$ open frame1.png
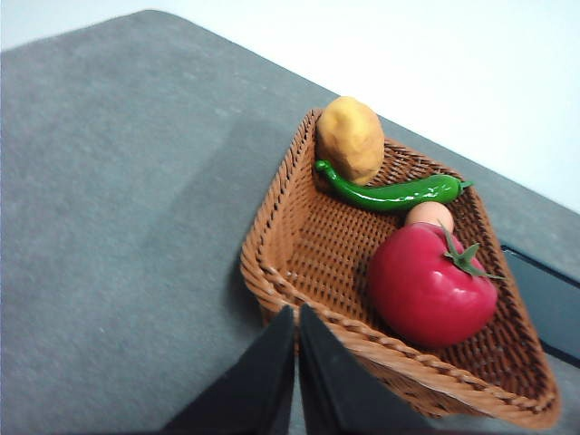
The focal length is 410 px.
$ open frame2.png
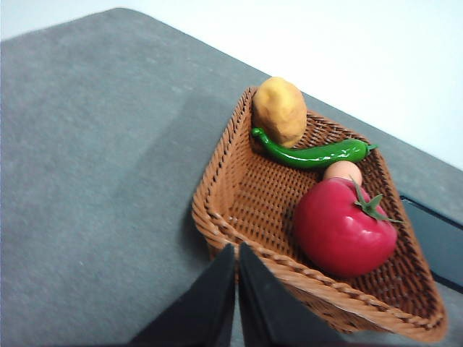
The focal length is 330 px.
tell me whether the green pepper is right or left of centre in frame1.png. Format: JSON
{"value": "right"}

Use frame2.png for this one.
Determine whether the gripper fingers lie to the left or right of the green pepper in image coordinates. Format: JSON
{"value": "left"}

